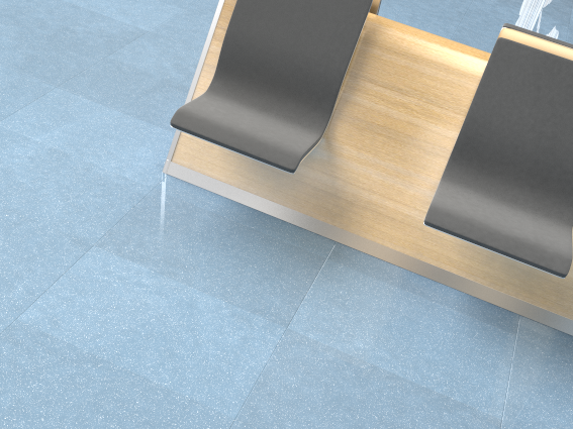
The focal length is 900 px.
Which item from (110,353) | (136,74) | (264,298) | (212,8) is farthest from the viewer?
(212,8)

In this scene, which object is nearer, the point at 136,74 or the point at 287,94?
the point at 287,94

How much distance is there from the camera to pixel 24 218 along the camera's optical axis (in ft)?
10.3

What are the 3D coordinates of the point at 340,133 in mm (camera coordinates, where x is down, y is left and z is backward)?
(-314, -206, -3494)

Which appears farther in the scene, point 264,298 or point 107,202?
point 107,202

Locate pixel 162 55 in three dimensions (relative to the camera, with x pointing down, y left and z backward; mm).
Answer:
(-839, 653, -4665)

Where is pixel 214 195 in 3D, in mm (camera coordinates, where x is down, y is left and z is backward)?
(-78, 290, -3609)

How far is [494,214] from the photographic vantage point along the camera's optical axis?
320cm

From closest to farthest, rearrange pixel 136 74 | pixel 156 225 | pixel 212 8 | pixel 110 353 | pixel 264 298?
pixel 110 353 → pixel 264 298 → pixel 156 225 → pixel 136 74 → pixel 212 8

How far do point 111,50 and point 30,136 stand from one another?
1070 millimetres

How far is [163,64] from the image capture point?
457cm

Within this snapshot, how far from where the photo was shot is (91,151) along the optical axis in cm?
365

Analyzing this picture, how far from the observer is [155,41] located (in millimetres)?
4793

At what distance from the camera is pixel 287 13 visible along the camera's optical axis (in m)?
3.41

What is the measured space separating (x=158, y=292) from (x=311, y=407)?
0.66m

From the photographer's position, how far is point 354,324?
3122 mm

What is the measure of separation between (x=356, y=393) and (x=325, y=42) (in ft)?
4.37

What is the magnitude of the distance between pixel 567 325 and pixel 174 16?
2.91 meters

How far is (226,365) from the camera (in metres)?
2.77

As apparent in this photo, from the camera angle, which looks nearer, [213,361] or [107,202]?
[213,361]

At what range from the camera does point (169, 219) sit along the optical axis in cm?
338

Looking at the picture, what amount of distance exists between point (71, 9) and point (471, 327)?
9.50 ft

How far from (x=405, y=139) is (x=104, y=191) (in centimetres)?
117
